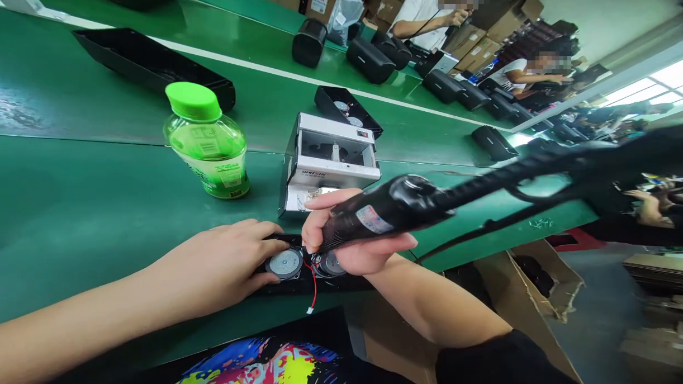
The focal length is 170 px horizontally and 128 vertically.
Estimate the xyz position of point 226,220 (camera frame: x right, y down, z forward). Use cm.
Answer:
(-18.7, 6.2, 26.9)

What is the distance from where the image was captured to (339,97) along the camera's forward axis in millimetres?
504

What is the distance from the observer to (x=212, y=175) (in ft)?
0.654

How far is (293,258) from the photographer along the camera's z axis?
0.239 metres

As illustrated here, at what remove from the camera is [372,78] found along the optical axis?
2.416 ft

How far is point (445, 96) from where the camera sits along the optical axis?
4.390 feet

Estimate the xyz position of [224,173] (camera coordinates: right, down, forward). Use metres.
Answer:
(-0.141, -0.029, 0.203)

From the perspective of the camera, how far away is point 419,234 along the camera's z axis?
0.467 metres

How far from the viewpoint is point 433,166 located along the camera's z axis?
3.098ft

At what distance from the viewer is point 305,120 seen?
24.9cm

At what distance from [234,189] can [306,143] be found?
147 mm

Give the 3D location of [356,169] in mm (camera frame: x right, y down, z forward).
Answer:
(21, -41, 244)

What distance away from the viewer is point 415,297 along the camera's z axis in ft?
0.667
